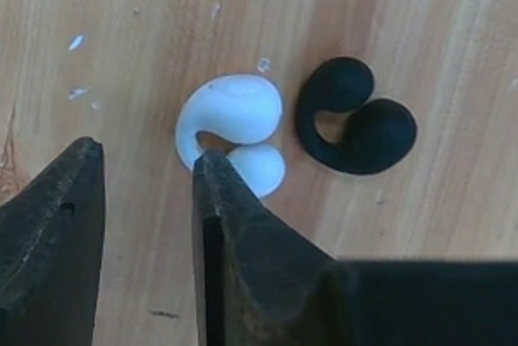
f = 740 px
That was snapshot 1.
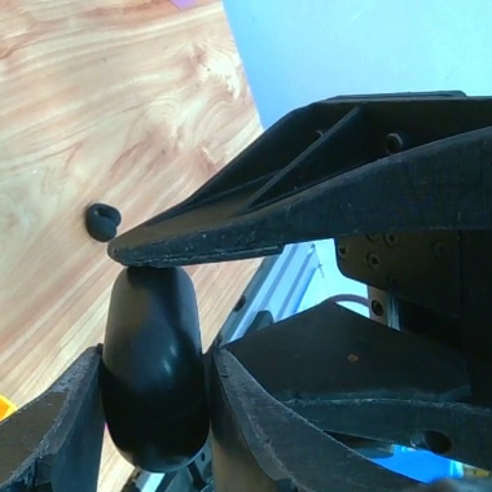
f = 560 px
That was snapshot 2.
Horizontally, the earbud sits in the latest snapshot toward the left.
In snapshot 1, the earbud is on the right.
